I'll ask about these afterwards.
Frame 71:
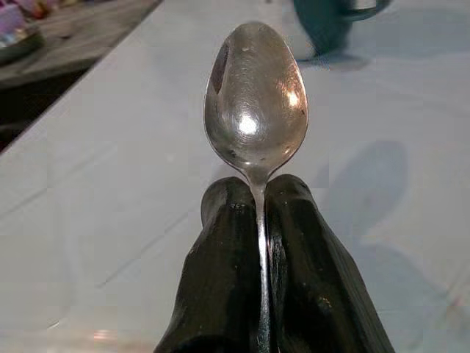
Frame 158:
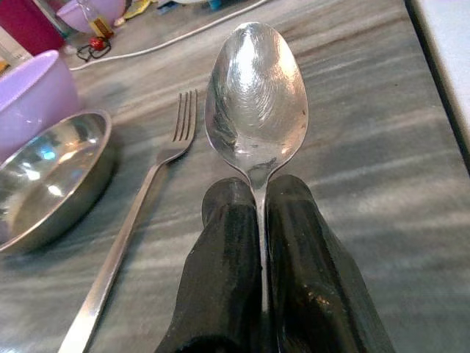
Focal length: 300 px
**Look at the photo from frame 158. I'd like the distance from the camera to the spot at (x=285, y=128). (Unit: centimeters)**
The camera is 11.1 cm from the spot at (x=285, y=128).

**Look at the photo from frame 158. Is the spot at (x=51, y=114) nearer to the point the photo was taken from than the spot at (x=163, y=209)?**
no

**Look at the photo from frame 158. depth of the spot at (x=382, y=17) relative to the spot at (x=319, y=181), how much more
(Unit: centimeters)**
Roughly 6.1 cm.

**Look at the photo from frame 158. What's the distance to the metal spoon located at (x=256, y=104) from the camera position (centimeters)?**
It's 11.3 cm away.

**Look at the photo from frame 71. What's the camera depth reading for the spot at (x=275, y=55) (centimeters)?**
11.2 cm, roughly.

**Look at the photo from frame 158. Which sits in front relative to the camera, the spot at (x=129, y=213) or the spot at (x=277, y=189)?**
It's the spot at (x=277, y=189).

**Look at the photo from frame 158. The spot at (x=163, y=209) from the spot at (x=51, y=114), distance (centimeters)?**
The distance is about 17.5 cm.

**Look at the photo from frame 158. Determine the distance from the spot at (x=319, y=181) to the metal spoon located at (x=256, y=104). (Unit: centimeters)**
They're about 4.8 cm apart.

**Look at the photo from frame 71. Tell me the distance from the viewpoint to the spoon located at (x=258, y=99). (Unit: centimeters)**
11.0 cm or so.

